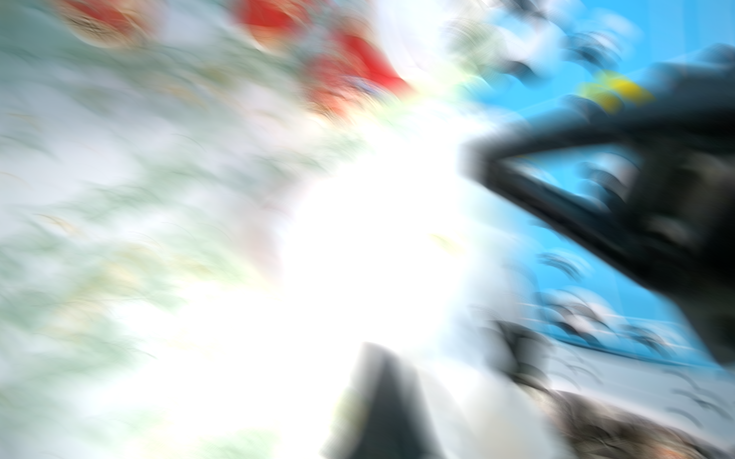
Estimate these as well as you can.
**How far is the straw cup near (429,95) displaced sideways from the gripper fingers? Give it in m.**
right 0.069 meters

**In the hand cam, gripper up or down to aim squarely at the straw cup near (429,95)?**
up

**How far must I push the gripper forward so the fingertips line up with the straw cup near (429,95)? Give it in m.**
0.319 meters

